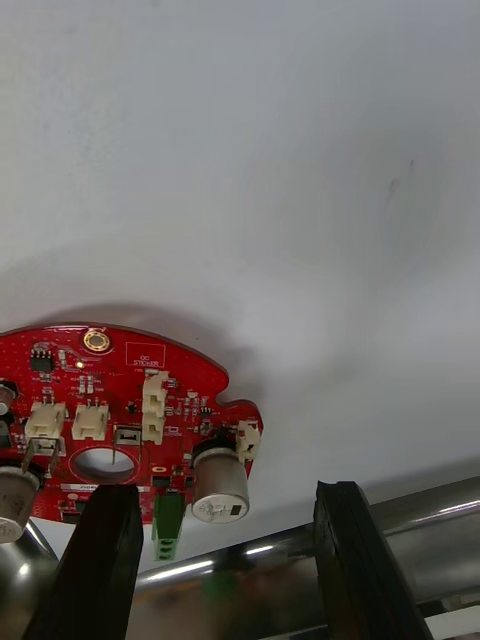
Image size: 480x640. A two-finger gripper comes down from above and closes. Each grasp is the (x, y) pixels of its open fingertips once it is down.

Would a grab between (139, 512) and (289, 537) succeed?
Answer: No

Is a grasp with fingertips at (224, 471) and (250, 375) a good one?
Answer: No

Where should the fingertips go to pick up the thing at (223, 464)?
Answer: [[170, 441], [275, 480]]

